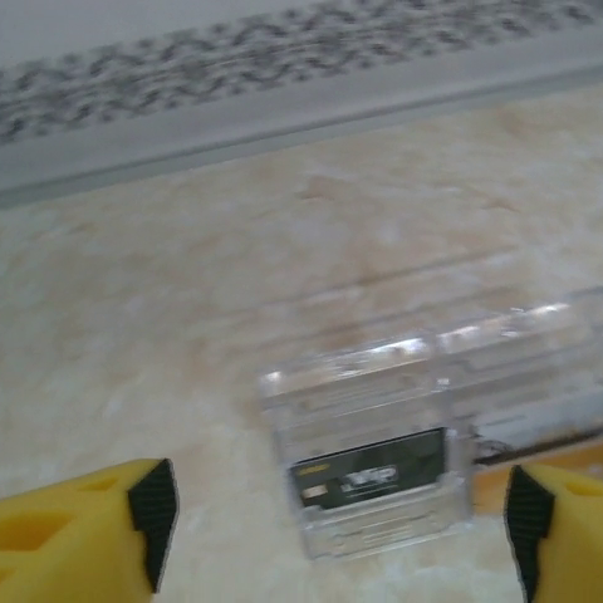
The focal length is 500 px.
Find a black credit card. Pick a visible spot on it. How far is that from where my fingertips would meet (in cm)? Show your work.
Where the fingertips would meet: pixel (341, 486), depth ≈ 9.4 cm
Black credit card: pixel (386, 467), depth ≈ 28.0 cm
Forward = object depth - fingertip depth = 28.0 - 9.4 = 18.6 cm
Right of the fingertips ≈ 2.7 cm
Down from the fingertips ≈ 5.8 cm
Straight-line distance = √(forward² + right² + down²) = √(18.6² + 2.7² + 5.8²) = 19.7 cm
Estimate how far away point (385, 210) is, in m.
0.426
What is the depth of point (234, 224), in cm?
43.0
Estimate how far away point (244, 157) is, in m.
0.464
